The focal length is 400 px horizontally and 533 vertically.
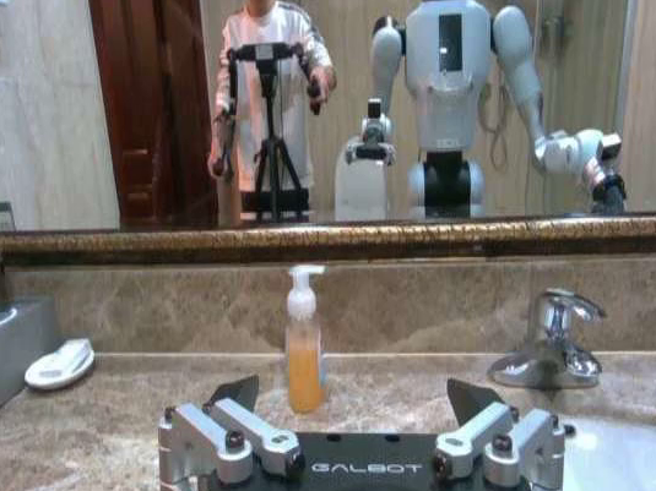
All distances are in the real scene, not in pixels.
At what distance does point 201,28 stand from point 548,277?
1.863 meters

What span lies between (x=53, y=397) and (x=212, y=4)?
1734 mm

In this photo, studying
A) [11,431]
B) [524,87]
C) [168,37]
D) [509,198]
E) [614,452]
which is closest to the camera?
[614,452]

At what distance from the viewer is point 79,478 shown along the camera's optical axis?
487 mm

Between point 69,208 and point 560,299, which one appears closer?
point 560,299

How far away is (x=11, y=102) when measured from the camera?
98.5 cm

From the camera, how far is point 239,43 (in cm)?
144.0

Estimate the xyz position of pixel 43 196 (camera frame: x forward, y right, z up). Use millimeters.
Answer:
(1075, -762, 98)

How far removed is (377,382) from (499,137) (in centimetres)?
223.3

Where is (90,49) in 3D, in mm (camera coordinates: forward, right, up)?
(1243, -733, 453)

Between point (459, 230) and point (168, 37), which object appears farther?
point (168, 37)

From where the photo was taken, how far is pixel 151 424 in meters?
0.566

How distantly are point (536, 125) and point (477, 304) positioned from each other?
1.538ft

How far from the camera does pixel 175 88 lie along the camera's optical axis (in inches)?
77.89

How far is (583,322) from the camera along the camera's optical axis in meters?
0.646

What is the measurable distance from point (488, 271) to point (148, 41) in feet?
6.107

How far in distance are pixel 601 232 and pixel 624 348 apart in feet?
0.558

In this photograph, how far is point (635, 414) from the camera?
1.770 ft

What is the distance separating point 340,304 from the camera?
2.222 feet

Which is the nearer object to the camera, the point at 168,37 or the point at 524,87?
the point at 524,87

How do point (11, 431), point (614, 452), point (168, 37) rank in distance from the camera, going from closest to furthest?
point (614, 452)
point (11, 431)
point (168, 37)

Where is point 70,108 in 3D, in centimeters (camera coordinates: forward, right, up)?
(117.3, -75.0, 30.0)

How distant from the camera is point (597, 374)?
1.873 ft
